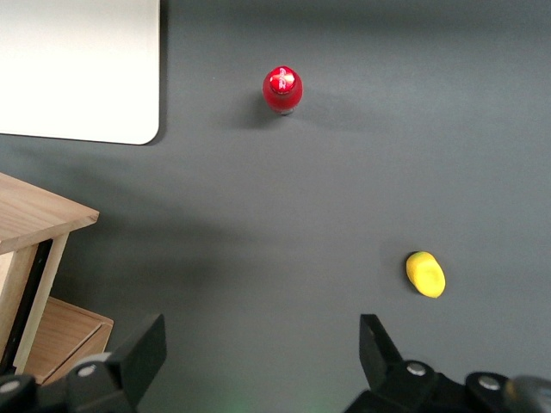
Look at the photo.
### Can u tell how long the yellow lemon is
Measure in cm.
7.8

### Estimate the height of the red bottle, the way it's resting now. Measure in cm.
18.6

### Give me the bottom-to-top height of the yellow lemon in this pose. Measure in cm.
5.2

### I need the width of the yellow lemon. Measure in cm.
5.2

